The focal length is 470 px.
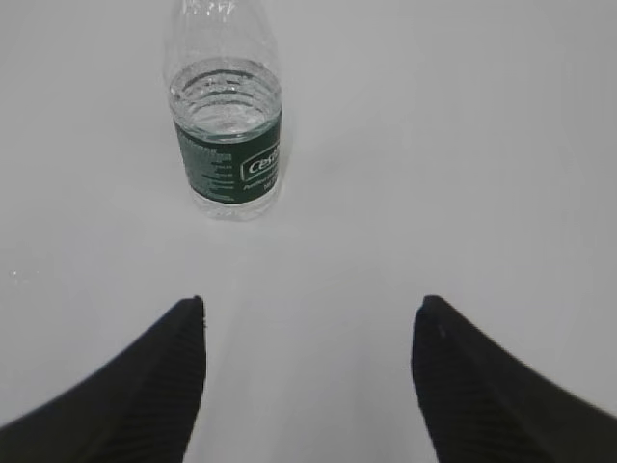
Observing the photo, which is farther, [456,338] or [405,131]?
[405,131]

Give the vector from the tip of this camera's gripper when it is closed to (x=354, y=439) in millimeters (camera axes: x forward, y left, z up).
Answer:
(122, -24, -90)

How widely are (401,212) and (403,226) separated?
1.1 cm

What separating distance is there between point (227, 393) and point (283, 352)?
3.7 cm

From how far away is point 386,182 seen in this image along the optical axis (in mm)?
339

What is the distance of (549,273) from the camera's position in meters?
0.306

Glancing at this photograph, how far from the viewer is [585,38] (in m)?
0.454

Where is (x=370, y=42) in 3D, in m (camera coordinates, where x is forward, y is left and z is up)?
(0.427, -0.054, 0.153)

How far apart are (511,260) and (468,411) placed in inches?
9.70

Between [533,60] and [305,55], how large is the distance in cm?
20.6

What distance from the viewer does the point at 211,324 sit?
272mm

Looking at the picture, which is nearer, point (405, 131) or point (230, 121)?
point (230, 121)

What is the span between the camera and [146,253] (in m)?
0.295

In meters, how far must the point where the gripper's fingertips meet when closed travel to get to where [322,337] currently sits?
0.158

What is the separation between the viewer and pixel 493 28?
0.452 metres

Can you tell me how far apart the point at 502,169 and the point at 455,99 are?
0.250ft

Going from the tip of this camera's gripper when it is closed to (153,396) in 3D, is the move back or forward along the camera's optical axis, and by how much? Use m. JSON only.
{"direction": "back", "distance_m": 0.037}

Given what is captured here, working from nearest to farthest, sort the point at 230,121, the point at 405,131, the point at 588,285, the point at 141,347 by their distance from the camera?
the point at 141,347, the point at 230,121, the point at 588,285, the point at 405,131

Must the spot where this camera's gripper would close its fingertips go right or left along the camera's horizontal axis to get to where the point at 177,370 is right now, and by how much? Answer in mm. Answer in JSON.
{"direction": "left", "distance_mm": 26}

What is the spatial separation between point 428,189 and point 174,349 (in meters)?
0.271

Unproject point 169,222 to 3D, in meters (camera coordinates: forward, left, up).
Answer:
(0.308, 0.092, -0.006)

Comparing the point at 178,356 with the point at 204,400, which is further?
the point at 204,400

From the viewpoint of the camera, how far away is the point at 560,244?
0.319 m

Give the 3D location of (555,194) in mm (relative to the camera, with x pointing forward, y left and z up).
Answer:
(343, -176, 14)

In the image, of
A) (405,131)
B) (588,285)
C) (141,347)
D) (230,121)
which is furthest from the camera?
(405,131)

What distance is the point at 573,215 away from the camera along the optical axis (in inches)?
13.12

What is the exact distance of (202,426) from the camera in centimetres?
24.2
